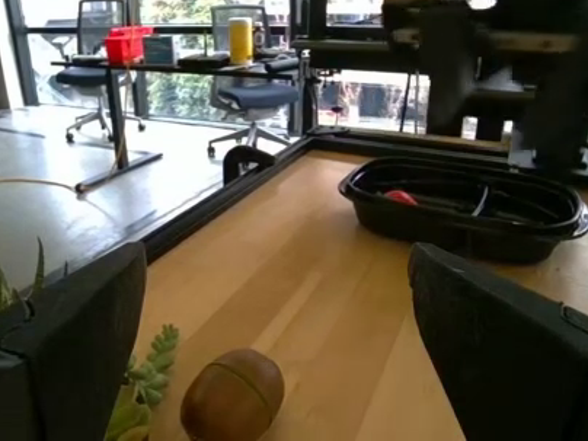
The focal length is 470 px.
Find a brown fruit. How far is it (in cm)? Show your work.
Pixel: (230, 405)
Edge pixels: (185, 395), (283, 395)
Apparent span = 283 - 185 = 98 px
Actual span: about 5.7 cm
Distance from the camera = focal length * actual span / apparent span = 470 * 5.7 / 98 = 27.3 cm
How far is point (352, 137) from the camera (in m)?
0.828
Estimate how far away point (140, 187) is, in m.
2.704
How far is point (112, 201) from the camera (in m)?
2.523
